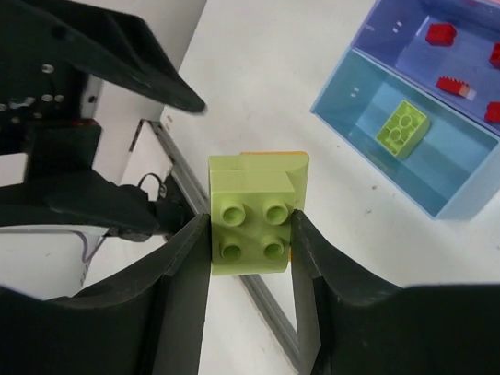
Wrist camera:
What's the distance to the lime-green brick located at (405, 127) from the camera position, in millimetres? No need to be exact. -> 346 millimeters
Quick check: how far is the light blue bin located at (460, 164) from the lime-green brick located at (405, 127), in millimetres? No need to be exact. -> 59 millimeters
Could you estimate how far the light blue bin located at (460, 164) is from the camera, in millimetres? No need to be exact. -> 326 millimeters
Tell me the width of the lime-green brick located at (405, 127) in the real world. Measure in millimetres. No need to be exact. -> 47 millimeters
